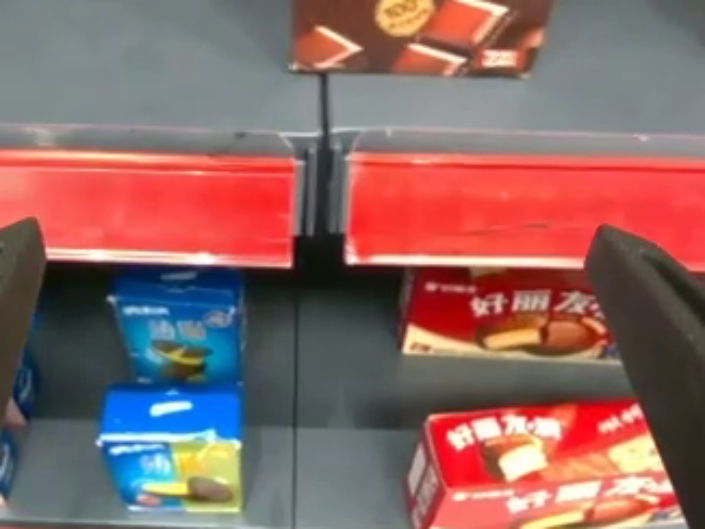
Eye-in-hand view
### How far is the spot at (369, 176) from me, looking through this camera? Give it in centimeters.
About 23.5 centimeters

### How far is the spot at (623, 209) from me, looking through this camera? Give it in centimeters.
About 25.0 centimeters

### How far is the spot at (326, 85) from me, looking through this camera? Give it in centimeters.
About 25.4 centimeters

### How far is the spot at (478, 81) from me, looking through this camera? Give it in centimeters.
About 26.0 centimeters

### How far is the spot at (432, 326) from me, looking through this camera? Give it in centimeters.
About 62.8 centimeters

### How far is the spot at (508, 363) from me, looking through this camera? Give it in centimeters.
About 66.4 centimeters

